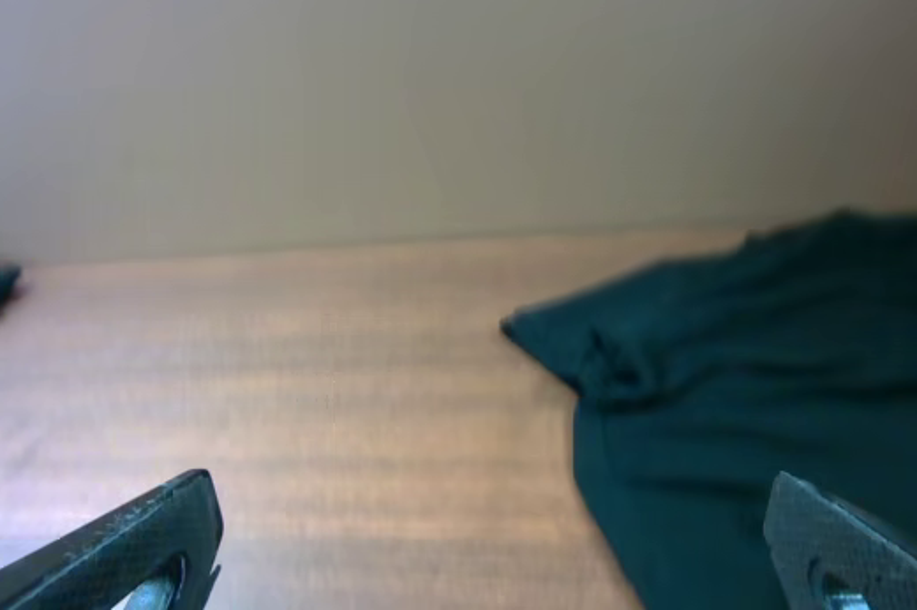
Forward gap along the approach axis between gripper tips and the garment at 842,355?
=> 26.1 cm
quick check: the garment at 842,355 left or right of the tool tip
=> right
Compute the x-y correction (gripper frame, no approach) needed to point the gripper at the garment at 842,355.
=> right by 22.5 cm, then down by 12.7 cm
